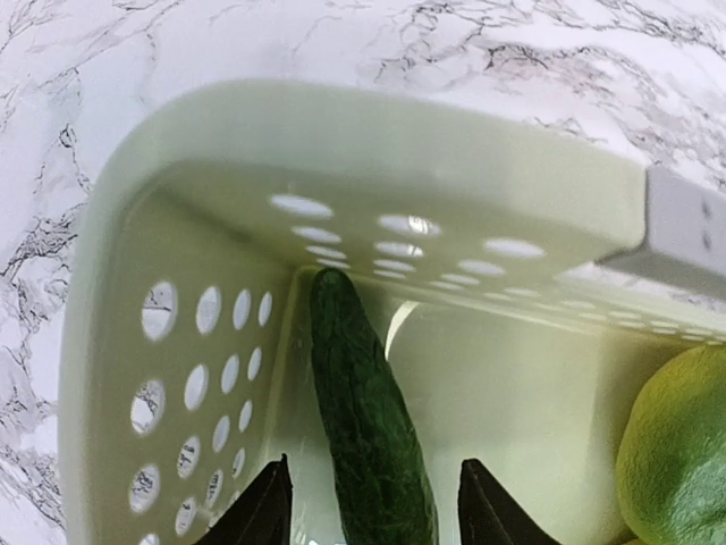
[request] Is there more horizontal room between the yellow fruit near [672, 457] and the left edge of the photo than between it and the right edge?
[reply] yes
[request] If you cut the photo in half but wanted to keep the yellow fruit near [672, 457], which half would you throw away, right or left?
[reply] left
